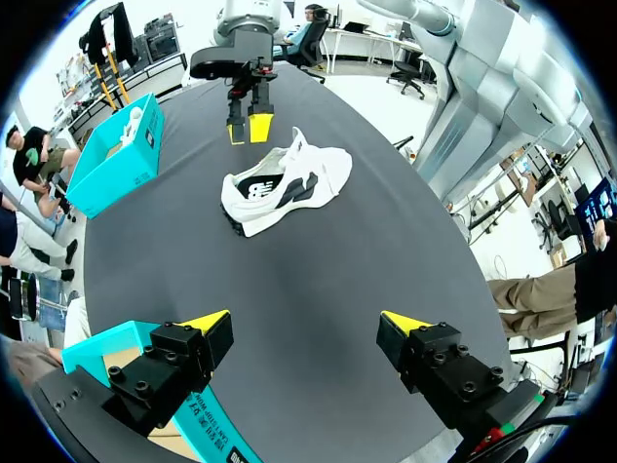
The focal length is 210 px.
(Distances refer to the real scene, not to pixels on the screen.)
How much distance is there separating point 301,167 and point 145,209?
0.400m

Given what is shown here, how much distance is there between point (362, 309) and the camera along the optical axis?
341mm

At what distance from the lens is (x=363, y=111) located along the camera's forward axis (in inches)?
73.90

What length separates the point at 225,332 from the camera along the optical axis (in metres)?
0.089

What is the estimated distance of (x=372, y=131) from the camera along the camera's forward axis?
22.19 inches

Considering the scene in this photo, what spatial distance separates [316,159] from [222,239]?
0.785ft

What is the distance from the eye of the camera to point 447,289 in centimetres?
36.5

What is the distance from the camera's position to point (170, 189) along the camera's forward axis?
422 millimetres

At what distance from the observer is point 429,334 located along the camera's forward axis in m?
0.070

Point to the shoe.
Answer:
[279,183]

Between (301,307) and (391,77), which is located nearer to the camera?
(301,307)

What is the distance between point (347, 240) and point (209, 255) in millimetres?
271

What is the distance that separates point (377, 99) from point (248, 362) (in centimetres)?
275.4

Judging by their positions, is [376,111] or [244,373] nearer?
[244,373]

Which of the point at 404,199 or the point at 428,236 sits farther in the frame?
the point at 404,199

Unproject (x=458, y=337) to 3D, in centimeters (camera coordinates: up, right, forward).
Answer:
(-4.6, 6.6, 6.3)

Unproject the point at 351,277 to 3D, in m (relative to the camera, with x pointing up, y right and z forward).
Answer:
(-0.084, 0.079, 0.366)

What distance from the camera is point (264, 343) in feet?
0.996
